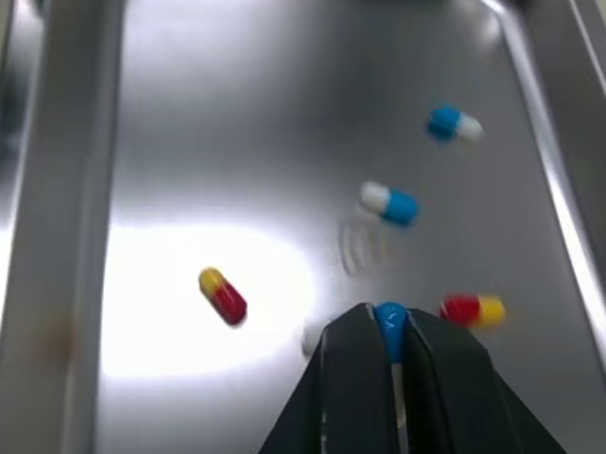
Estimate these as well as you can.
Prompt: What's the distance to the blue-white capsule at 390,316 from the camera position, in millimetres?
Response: 95 millimetres

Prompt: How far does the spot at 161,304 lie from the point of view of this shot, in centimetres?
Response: 17.4 centimetres

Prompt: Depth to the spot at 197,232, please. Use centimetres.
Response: 18.7 centimetres

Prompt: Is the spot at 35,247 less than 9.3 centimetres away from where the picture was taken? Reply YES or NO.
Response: NO

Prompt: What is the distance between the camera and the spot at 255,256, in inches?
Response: 7.3 inches

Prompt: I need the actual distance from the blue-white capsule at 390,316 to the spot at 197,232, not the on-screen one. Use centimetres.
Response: 10.4 centimetres

